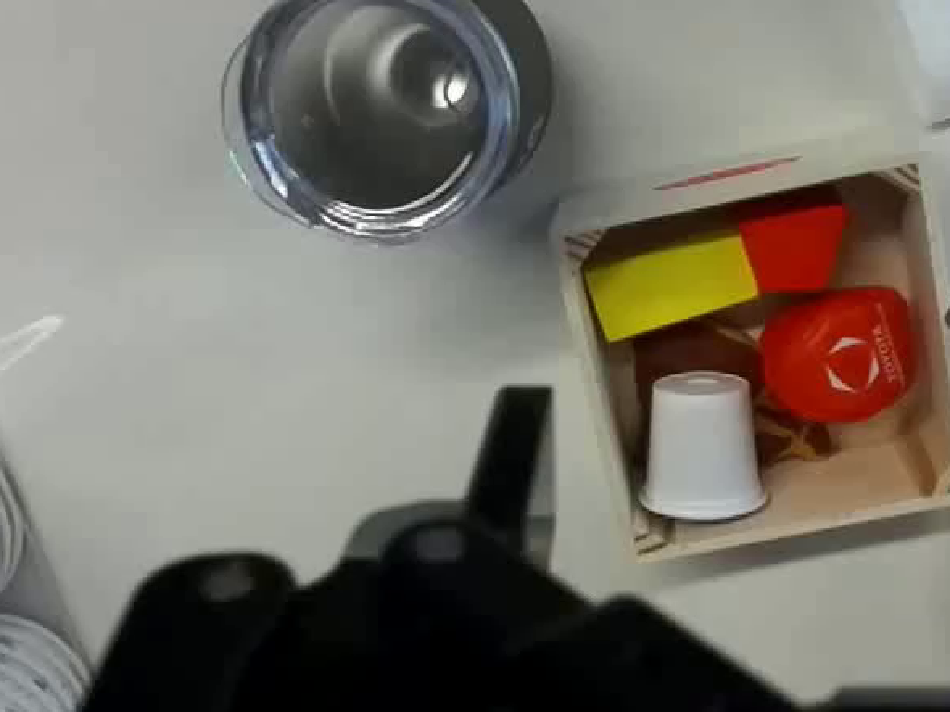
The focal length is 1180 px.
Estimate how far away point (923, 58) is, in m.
0.425
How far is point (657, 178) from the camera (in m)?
0.443
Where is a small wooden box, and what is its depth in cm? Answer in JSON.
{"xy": [897, 472], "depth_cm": 44.7}
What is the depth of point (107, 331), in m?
0.477
